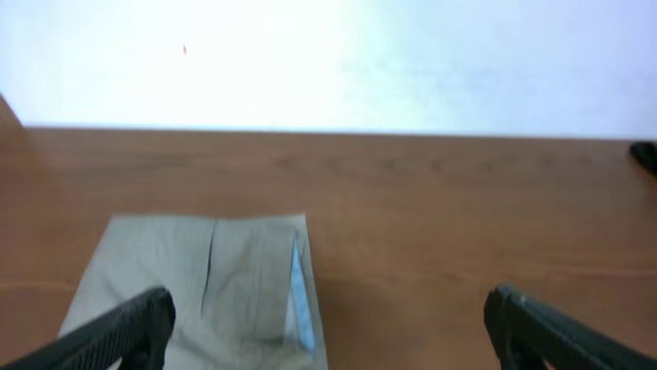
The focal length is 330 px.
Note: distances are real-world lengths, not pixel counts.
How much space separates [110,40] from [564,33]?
78.9cm

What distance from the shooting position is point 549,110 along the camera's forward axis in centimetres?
69.8

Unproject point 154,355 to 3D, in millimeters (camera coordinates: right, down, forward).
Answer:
(-46, 44, 85)

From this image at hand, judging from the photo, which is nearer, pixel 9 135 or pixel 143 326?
pixel 143 326

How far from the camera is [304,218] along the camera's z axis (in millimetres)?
500

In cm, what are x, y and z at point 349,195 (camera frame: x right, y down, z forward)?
(3.2, 1.8, 57.5)

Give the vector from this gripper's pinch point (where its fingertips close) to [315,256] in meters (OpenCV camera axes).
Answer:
(-0.021, 0.069, 0.388)

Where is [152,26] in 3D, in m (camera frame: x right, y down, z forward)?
(-0.294, -0.262, 0.544)

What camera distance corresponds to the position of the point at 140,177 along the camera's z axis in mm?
575

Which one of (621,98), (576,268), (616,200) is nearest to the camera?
(576,268)

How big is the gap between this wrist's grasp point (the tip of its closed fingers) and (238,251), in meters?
0.36

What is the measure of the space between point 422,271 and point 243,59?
0.46m

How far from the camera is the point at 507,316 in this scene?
0.09m

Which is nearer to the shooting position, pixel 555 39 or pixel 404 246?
pixel 404 246

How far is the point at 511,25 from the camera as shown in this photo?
1.884ft

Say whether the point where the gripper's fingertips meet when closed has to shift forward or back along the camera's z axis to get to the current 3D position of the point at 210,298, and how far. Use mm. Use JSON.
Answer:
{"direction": "forward", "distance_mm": 301}

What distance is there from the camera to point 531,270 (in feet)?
1.60

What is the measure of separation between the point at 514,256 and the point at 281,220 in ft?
1.18

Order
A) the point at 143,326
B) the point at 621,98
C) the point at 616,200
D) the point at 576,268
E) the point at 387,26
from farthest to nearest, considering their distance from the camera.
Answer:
the point at 621,98, the point at 616,200, the point at 387,26, the point at 576,268, the point at 143,326

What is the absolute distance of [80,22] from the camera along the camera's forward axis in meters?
0.54

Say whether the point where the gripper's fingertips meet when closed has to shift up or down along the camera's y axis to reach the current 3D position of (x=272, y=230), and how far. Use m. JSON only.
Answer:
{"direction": "down", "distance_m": 0.027}

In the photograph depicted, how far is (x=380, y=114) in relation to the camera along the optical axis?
0.68m

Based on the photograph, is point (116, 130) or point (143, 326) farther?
point (116, 130)

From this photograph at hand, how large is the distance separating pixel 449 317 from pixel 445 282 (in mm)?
51

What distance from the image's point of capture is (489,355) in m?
0.40

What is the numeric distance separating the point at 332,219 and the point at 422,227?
0.14 metres

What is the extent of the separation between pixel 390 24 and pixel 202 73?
0.34 metres
